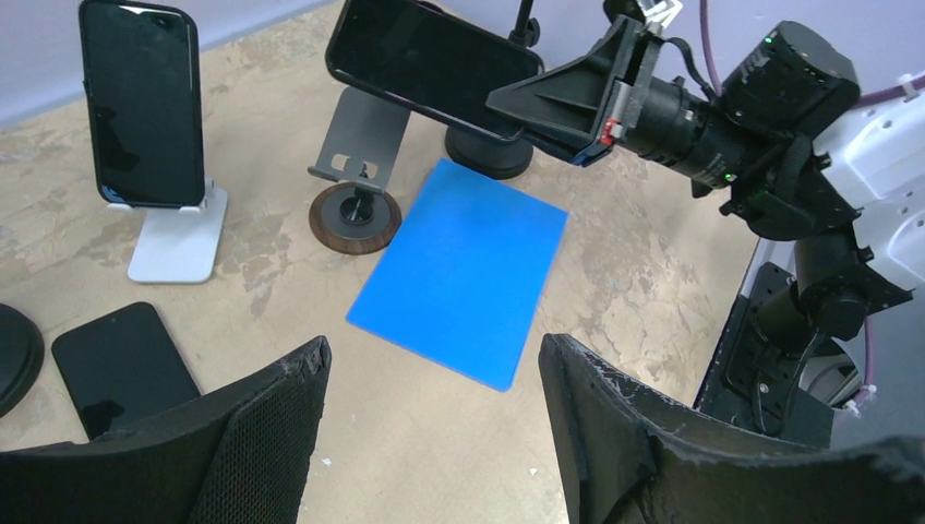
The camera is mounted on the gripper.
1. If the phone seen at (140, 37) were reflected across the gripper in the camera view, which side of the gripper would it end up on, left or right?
right
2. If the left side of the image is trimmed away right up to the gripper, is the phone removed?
yes
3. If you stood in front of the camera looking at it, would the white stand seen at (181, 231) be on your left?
no
